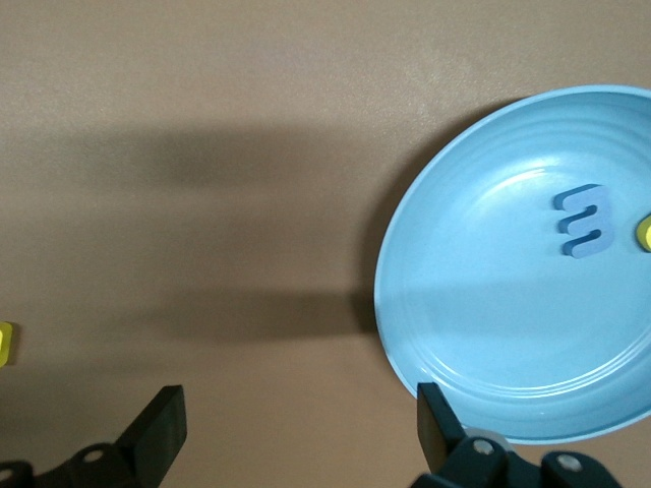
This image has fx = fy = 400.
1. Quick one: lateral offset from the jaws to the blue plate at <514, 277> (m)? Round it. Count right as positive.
+0.12
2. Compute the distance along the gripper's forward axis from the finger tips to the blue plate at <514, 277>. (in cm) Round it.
6
